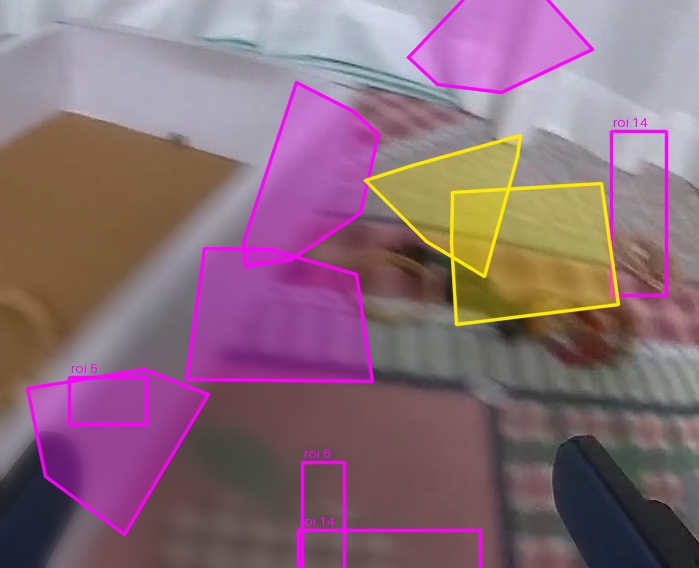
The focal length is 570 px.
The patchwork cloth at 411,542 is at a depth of 26 cm.
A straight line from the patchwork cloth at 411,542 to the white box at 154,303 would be 17 cm long.
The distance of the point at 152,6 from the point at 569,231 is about 56 cm.
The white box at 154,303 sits 21 cm from the camera.
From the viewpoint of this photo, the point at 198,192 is 44 cm away.
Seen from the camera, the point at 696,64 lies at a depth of 58 cm.
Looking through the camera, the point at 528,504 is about 29 cm away.
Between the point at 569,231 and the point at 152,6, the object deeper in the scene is the point at 152,6.
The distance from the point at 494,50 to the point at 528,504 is 53 cm.
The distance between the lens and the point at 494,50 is 62 cm.
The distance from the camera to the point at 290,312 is 36 cm.
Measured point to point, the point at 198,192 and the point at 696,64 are 62 cm apart.
